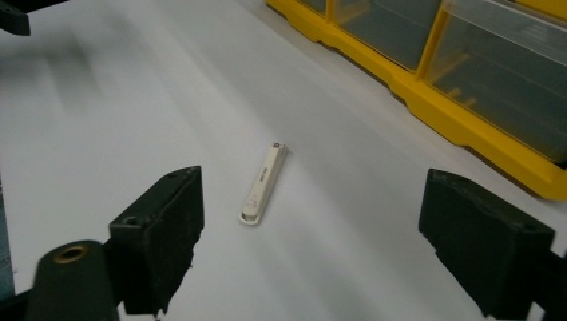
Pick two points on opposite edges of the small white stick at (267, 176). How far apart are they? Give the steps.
Actual size ≈ 6.9 cm
Opposite edges: (247, 224), (282, 144)
Size in pixels = √((282 − 247)² + (224 − 144)²) = 87 px
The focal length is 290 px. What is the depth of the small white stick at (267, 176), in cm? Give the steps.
Distance = focal length × actual size / size in pixels = 290 × 6.9 / 87 = 23.0 cm
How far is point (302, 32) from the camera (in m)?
0.339
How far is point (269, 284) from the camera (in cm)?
18.7
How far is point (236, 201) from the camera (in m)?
0.224
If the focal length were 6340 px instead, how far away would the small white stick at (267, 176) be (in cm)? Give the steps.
Distance = focal length × actual size / size in pixels = 6340 × 6.9 / 87 = 502.8 cm
